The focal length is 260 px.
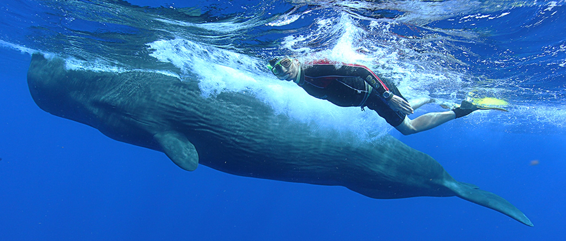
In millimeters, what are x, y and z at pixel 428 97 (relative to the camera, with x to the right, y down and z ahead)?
(7311, -1174, 13266)

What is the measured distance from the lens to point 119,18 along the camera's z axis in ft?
20.1

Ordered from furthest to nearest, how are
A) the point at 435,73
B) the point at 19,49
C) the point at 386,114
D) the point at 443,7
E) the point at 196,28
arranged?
the point at 19,49, the point at 435,73, the point at 196,28, the point at 386,114, the point at 443,7

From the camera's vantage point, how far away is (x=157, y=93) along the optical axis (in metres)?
5.89

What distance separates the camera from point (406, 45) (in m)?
6.32

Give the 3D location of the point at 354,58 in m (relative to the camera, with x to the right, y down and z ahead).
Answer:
(2.04, -1.76, 7.49)

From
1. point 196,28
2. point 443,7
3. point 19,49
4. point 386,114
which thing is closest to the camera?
point 443,7

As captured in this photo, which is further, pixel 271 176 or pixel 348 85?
pixel 271 176

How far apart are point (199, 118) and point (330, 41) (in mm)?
3480

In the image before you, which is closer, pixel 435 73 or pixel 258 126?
pixel 258 126

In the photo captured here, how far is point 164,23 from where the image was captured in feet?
20.0

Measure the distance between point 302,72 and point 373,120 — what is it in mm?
4703

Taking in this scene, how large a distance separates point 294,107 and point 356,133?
165 cm

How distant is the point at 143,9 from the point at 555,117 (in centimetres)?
2495

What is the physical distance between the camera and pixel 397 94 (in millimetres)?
5441

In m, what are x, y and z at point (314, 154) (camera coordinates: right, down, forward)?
(0.74, 0.78, 6.10)

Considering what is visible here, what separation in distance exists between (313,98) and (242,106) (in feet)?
9.68

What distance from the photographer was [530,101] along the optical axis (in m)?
13.2

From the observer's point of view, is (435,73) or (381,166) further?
(435,73)

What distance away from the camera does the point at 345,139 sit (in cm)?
633

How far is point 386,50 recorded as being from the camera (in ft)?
22.4

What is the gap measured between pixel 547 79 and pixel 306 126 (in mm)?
8700

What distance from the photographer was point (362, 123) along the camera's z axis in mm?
7027
